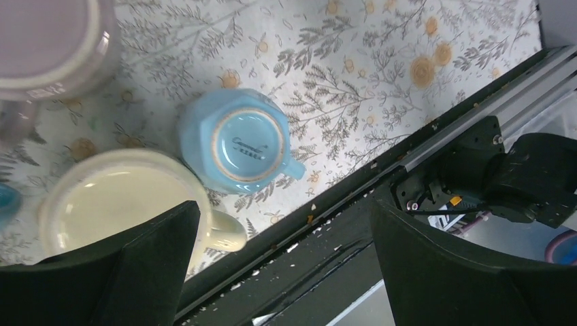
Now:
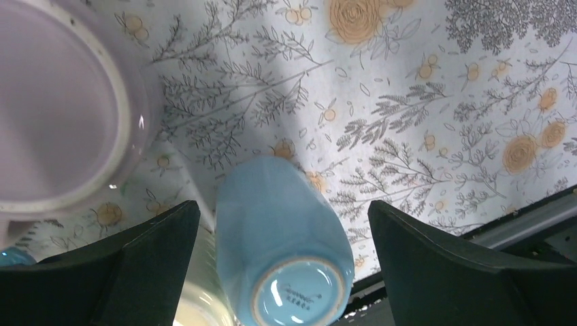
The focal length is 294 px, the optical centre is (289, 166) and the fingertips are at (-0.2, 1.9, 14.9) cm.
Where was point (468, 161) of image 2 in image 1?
[384, 80]
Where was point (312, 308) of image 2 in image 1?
[263, 157]
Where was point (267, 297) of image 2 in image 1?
[224, 147]
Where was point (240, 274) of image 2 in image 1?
[199, 128]
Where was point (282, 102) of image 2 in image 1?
[222, 37]
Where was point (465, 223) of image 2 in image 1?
[395, 135]
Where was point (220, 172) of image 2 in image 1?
[178, 102]
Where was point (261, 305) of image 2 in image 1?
[220, 153]
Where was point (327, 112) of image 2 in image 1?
[260, 44]
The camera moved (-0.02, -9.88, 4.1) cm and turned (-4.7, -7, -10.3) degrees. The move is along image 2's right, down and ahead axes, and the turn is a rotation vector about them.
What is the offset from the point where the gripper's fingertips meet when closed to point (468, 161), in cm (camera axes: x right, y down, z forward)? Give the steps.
Same point in image 1: (384, 80)
Lens distortion: small
Corrected for the turn = (384, 80) rotated by (4.7, 7, 10.3) degrees = (446, 71)
Parallax in y = 71 - 161 = -90 px
Pixels from centre = 71 - 166 = -95 px
Depth = (focal length * move down - pixels from centre * move ahead) / parallax = (294 * (-9.88) - (-95) * 4.1) / (-90) = (-2904.72 - (-389.5)) / (-90) = -2515.22 / (-90) = 27.9 cm
Right of the camera ~ 17.2 cm
Down from the camera ~ -0.5 cm
Offset = (right, down, depth) - fingertips = (17.2, -0.5, 27.9) - (-0.2, 1.9, 14.9) = (17.4, -2.4, 13.0) cm
Between the fingers? no
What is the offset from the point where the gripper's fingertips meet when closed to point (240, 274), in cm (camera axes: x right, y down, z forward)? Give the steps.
Same point in image 1: (199, 128)
Lens distortion: small
Corrected for the turn = (199, 128) rotated by (4.7, 7, 10.3) degrees = (246, 92)
Parallax in y = 92 - 274 = -182 px
Pixels from centre = 92 - 166 = -74 px
Depth = (focal length * move down - pixels from centre * move ahead) / parallax = (294 * (-9.88) - (-74) * 4.1) / (-182) = (-2904.72 - (-303.4)) / (-182) = -2601.32 / (-182) = 14.3 cm
Right of the camera = (x - centre x) * depth / focal length = (240 - 289) * 14.3 / 294 = -2.4 cm
Down from the camera = (y - centre y) * depth / focal length = (274 - 166) * 14.3 / 294 = 5.3 cm
Offset = (right, down, depth) - fingertips = (-2.4, 5.3, 14.3) - (-0.2, 1.9, 14.9) = (-2.2, 3.4, -0.6) cm
Between the fingers? maybe
